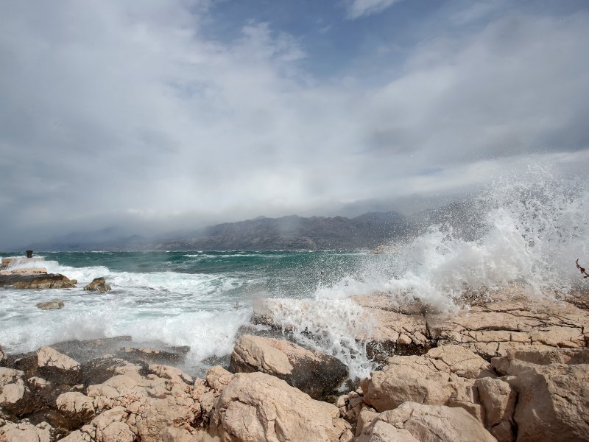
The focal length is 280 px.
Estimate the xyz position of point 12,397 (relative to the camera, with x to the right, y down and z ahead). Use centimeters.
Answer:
(-456, 285, 456)

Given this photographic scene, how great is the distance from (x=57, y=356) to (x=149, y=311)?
20.1 ft

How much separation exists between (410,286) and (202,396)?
271 inches

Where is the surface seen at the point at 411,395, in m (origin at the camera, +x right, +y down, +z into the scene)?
(1.43, 2.14, 3.47)

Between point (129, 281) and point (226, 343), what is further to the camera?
point (129, 281)

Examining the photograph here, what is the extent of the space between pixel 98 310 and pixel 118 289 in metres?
6.98

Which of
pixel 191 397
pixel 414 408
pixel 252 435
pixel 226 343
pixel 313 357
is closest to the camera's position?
pixel 414 408

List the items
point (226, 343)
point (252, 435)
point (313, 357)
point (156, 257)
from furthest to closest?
point (156, 257), point (226, 343), point (313, 357), point (252, 435)

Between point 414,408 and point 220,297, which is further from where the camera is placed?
point 220,297

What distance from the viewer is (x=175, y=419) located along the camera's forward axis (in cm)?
388

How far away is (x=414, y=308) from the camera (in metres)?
7.71

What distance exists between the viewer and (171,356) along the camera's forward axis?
6.94m

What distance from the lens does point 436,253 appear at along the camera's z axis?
10.4 meters

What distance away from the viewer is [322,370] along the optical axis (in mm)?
5820

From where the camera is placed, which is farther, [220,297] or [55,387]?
[220,297]

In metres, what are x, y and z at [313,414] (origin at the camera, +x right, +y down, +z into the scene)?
(0.23, 2.34, 3.41)

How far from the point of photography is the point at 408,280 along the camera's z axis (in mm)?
9258

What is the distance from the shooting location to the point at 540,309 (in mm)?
6465

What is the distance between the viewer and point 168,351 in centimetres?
736

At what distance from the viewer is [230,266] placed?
33.3 m

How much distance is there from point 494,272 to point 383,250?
197 ft

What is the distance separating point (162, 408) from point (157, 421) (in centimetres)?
16

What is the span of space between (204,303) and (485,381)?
12.4 meters
